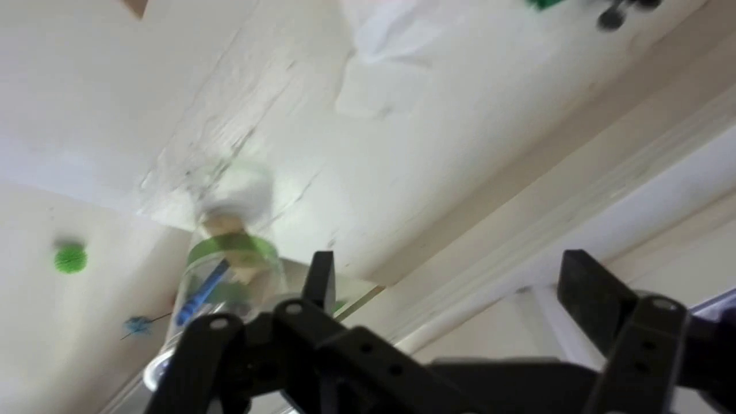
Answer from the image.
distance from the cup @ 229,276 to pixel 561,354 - 24.0 centimeters.
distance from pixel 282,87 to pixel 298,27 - 3.6 centimeters.
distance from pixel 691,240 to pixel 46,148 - 43.4 centimeters.
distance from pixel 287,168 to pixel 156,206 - 9.3 centimeters.
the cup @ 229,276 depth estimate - 27.3 centimeters.
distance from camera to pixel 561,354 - 30.6 centimeters.
